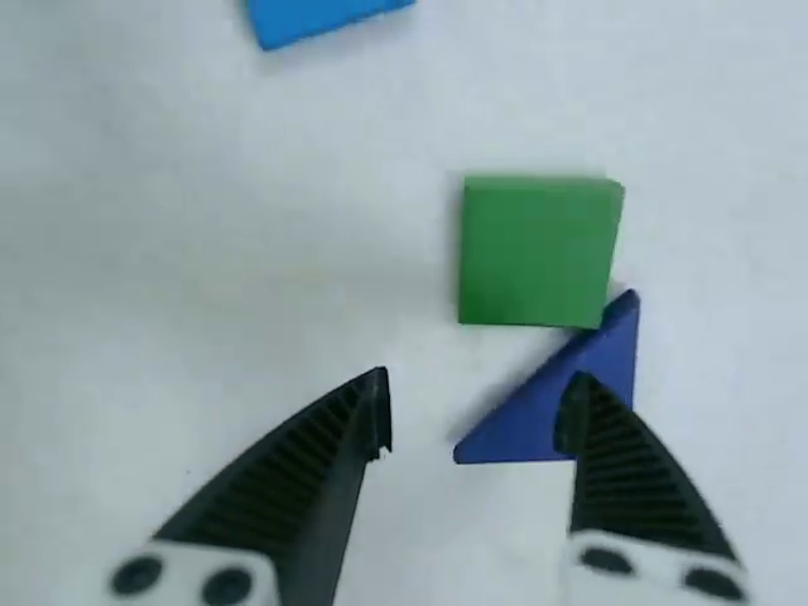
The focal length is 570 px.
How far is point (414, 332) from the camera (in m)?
0.153
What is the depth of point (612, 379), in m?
0.146
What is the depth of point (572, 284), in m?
0.136
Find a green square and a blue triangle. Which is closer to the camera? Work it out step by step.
Green square: at (539, 236), depth ≈ 13.1 cm
Blue triangle: at (514, 434), depth ≈ 15.5 cm
Compare the depths: 13.1 < 15.5
Answer: green square
